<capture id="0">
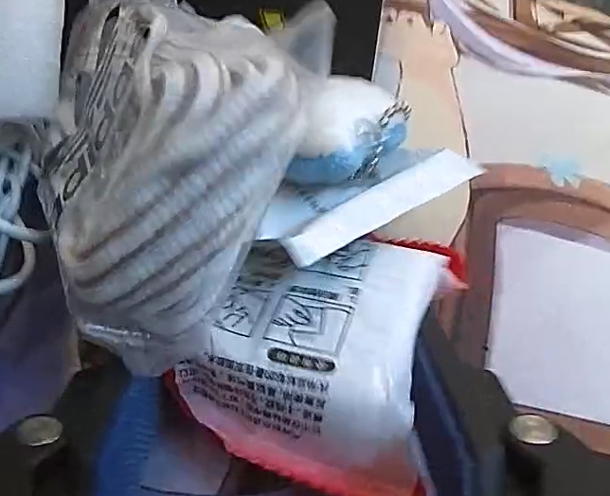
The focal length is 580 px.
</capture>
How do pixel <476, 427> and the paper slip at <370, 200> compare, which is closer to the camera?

Pixel <476, 427>.

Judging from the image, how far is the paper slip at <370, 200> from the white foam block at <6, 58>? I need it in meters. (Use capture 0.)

0.097 m.

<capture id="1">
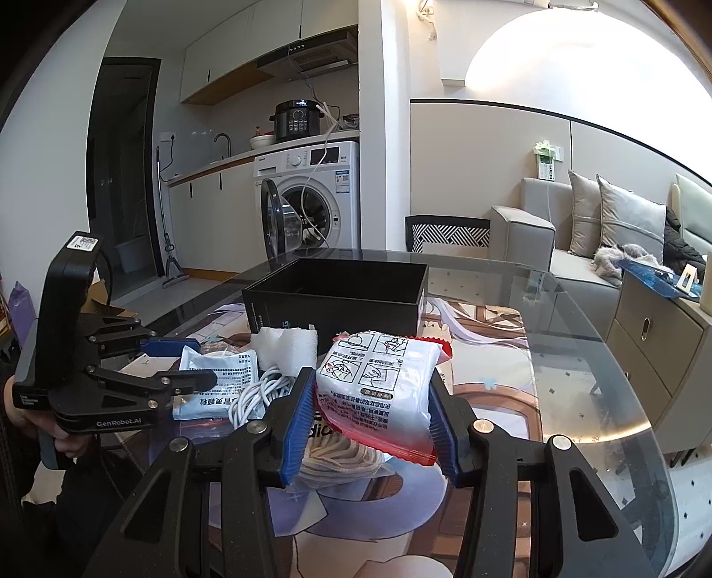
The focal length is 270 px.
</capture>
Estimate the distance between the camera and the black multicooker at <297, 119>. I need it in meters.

1.195 m.

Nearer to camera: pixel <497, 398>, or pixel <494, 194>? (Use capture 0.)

Pixel <497, 398>.

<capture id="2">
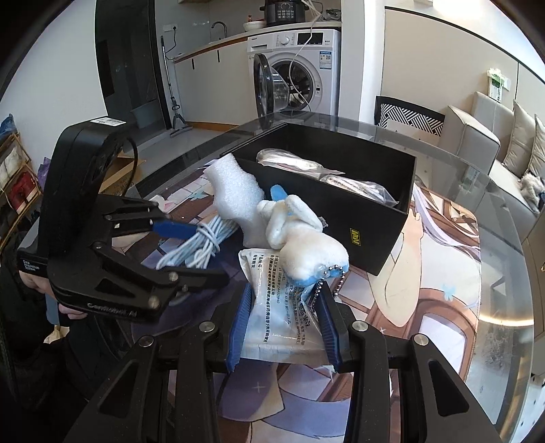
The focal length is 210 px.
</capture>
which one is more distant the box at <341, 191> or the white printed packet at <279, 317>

The box.

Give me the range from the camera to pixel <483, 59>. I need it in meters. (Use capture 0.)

0.244 m.

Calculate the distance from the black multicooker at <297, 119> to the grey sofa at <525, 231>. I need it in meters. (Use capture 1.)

1.268 m.

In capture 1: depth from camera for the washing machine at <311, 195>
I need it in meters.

1.256 m.

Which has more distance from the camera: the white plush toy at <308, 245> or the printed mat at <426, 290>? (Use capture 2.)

The printed mat.

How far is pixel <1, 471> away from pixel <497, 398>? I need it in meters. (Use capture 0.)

0.075 m.

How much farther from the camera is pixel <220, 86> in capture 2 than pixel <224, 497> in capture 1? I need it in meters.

1.345 m.

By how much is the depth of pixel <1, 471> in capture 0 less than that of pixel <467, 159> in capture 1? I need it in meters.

1.340 m.

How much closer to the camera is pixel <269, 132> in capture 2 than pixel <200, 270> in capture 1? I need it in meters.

1.718 m.

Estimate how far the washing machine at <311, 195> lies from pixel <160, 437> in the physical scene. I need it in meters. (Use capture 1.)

1.286 m.

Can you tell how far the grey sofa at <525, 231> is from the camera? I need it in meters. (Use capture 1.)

0.808 m.

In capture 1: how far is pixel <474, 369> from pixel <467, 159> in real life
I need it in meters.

1.586 m.

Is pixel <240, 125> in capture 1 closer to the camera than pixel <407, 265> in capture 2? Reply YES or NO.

NO.

